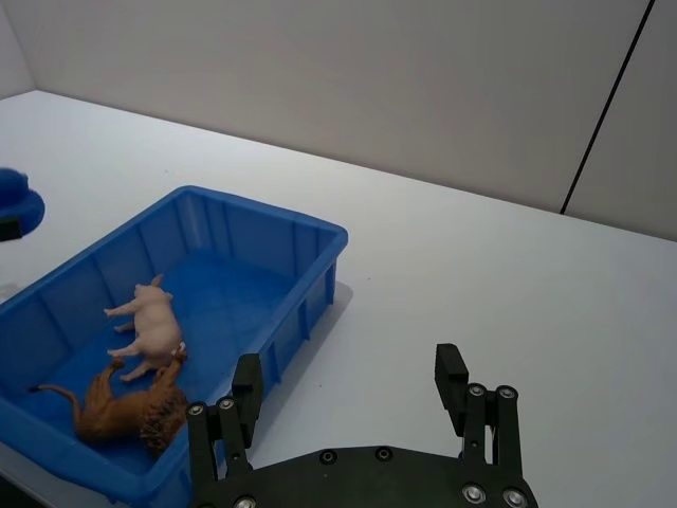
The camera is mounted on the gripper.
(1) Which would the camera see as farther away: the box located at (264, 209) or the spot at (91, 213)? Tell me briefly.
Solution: the spot at (91, 213)
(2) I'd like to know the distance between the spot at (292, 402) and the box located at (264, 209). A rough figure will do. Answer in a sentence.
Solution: It's about 7 inches.
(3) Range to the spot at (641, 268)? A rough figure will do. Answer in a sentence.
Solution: That's 17 inches.
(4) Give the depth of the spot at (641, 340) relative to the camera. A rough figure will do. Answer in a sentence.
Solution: The camera is 14 inches from the spot at (641, 340).
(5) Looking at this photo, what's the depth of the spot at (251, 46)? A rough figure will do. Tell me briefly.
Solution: Depth: 23 inches.
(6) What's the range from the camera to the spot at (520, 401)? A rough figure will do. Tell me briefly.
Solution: Maybe 12 inches.
